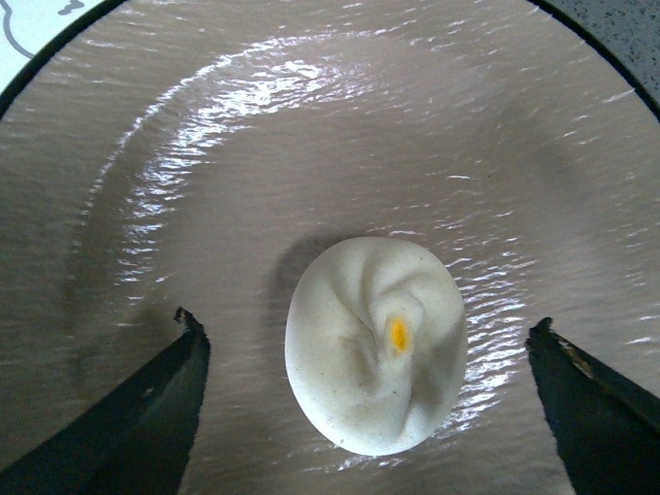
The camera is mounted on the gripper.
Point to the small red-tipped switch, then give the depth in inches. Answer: no small red-tipped switch visible
Please report the left/right offset of the plate near (310, 155) from the gripper. Measure in inches. Number only. Positive means right. Answer: -0.6
If I wanted my jaws lined up with the bun near (376, 345), how far would I slide sideways (inches)? Number only. Positive means right. Answer: 0.1
